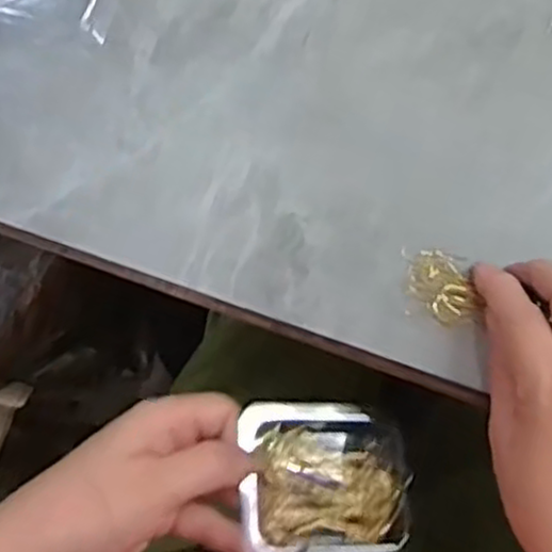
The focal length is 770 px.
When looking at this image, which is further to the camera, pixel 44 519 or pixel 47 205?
pixel 47 205

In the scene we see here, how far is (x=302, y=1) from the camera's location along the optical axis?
435 millimetres

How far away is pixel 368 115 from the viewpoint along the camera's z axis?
16.43 inches

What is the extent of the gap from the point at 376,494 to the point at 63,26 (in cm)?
31.0

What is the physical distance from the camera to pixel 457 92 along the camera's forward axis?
0.418 meters

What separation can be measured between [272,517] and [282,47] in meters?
0.249

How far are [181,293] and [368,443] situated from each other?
0.409 ft

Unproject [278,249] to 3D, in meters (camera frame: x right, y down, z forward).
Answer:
(0.002, -0.015, 0.405)

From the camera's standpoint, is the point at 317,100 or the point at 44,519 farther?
the point at 317,100

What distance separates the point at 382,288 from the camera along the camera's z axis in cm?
39.5

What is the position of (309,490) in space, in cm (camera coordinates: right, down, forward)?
(1.7, 10.4, 40.2)

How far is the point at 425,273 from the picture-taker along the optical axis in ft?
1.292

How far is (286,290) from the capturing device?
40.0 cm

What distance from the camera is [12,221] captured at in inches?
16.22

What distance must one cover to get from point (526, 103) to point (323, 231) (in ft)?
0.442

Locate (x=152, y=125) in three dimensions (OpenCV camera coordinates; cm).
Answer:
(-6.8, -8.5, 42.4)

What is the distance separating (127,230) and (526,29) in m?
0.251

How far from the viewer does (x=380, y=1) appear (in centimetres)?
42.9

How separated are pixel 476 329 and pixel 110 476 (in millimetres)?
185

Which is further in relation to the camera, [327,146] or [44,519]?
[327,146]

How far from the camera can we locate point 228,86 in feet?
1.399
